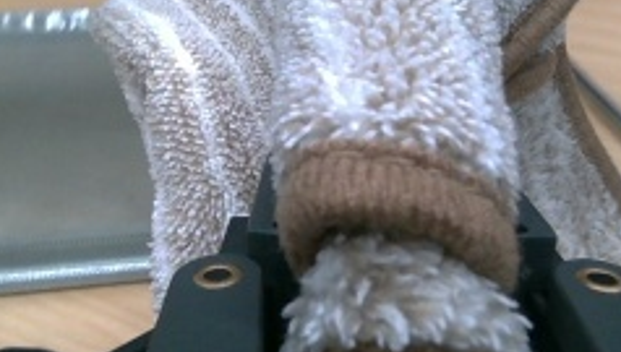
1. Depth of the spot at (61,337) from the viewer (centimeters)? No need to be exact. Return JSON.
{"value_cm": 21}
2. Less than 5 cm between the lens and the towel at (390,118)? Return JSON.
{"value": false}
3. What's the range from the camera to the spot at (160,136) (centimeters)? No need to be exact. Return JSON.
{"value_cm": 13}
4. Figure out whether the spot at (37,293) or the spot at (392,37) is nearer the camera. Return JSON.
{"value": "spot at (392,37)"}
5. what is distance of the spot at (549,144) to the camera
(Unit: centimeters) No need to be exact. Return JSON.
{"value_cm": 15}
6. Tell me how far into the scene the spot at (95,181) sits, measured from the camera. (Unit: centimeters) No need to be exact. Return JSON.
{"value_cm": 28}
